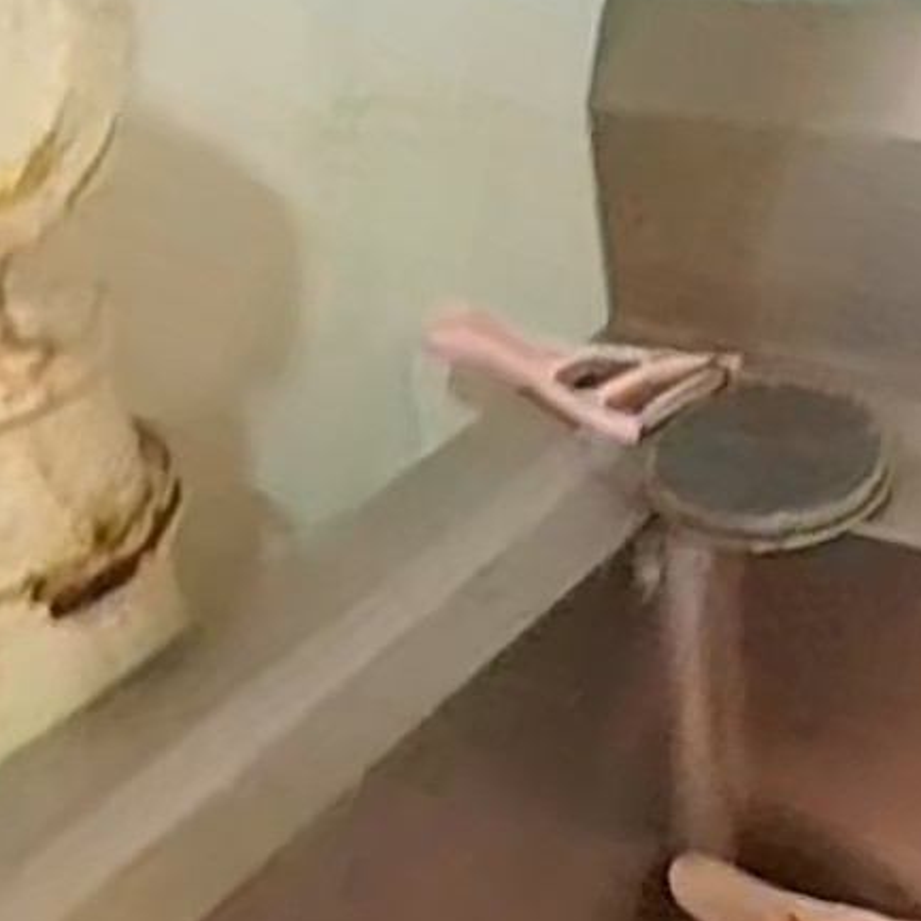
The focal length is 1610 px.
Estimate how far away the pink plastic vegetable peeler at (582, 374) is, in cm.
61.0
